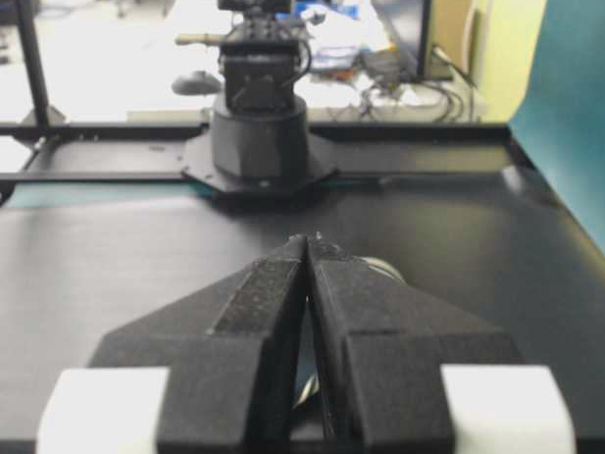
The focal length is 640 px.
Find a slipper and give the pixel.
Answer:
(384, 269)

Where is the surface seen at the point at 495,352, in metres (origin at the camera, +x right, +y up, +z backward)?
(0.019, -0.013, -0.064)

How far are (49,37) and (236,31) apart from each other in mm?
3922

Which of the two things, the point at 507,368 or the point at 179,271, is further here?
the point at 179,271

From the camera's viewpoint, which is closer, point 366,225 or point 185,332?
point 185,332

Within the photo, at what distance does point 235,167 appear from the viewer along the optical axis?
2.718 ft

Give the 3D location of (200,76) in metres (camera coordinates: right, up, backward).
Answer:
(-0.216, 0.318, -1.353)

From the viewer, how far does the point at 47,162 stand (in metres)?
0.932

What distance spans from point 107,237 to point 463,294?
1.339ft

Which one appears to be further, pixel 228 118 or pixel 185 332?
pixel 228 118

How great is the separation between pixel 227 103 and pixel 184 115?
0.468 metres

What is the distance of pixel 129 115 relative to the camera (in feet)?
4.116

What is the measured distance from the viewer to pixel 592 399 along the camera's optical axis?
1.741ft

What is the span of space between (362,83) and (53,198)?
828 millimetres

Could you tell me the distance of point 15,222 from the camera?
77.7cm

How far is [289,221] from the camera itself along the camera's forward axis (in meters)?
0.781

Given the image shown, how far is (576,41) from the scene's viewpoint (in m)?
0.808

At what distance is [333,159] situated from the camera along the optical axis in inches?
35.02
